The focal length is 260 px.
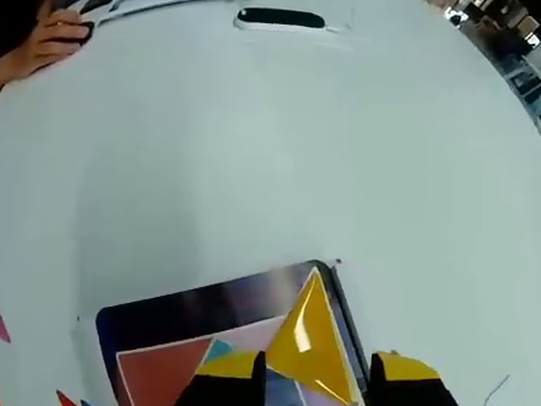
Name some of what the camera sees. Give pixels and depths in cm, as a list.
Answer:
- red-orange triangle [166,379]: 10.9 cm
- glossy yellow triangle [310,334]: 13.0 cm
- dark pattern sheet [158,312]: 12.6 cm

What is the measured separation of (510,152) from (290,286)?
42.7 centimetres

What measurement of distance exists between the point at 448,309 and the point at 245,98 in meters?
0.25

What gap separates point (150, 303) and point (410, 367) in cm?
13.3

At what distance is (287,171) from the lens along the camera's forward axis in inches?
7.61

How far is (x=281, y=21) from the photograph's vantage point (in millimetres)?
280

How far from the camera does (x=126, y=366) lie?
0.355 ft

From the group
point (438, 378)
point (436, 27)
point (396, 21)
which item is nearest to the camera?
point (438, 378)

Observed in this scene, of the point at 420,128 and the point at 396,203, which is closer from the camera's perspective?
the point at 396,203

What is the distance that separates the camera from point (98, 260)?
0.486 ft

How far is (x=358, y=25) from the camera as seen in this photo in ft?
1.10

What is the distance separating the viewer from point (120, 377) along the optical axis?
0.342ft

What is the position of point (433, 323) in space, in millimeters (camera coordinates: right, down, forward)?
(125, 93, 157)

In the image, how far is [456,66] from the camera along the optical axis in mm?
365

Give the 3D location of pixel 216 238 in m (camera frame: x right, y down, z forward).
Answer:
(-0.035, 0.022, 0.166)

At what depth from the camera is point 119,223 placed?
161 millimetres

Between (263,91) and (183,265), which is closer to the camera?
(183,265)

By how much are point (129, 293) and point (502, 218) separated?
1.229ft
